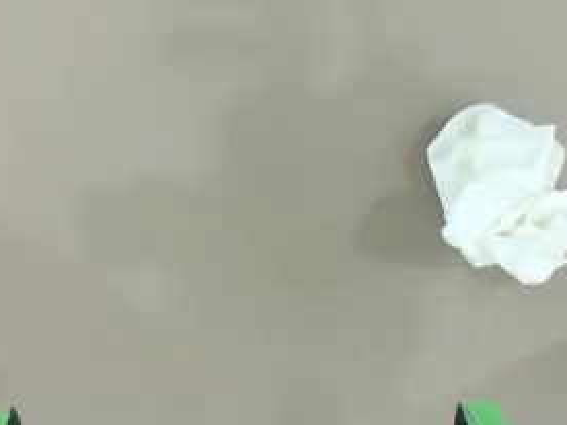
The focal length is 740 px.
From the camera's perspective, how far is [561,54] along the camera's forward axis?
0.311 meters

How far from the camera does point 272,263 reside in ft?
1.076

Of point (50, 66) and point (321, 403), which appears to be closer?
point (50, 66)

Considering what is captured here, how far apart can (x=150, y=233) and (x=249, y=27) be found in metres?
0.098

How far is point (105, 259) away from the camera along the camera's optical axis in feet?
1.073

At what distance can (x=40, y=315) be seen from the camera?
0.332 metres

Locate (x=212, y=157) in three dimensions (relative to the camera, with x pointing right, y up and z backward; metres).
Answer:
(-0.030, 0.024, -0.319)

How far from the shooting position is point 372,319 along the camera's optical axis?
333mm

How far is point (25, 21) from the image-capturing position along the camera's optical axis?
30.6 cm

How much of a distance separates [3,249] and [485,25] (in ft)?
0.775

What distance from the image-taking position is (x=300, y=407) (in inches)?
13.45

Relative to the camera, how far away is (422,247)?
1.073 feet

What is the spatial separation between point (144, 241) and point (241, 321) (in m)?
0.056

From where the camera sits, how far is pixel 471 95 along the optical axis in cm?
31.4

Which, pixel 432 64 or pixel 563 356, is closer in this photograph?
pixel 432 64

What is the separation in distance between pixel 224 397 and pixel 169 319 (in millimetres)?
46

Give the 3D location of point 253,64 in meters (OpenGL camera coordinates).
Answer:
(-0.013, 0.062, -0.311)

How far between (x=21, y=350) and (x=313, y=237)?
0.484 feet

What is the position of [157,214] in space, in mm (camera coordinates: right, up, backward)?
(-55, -1, -323)

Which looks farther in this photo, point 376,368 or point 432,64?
point 376,368

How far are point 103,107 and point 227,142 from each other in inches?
2.19
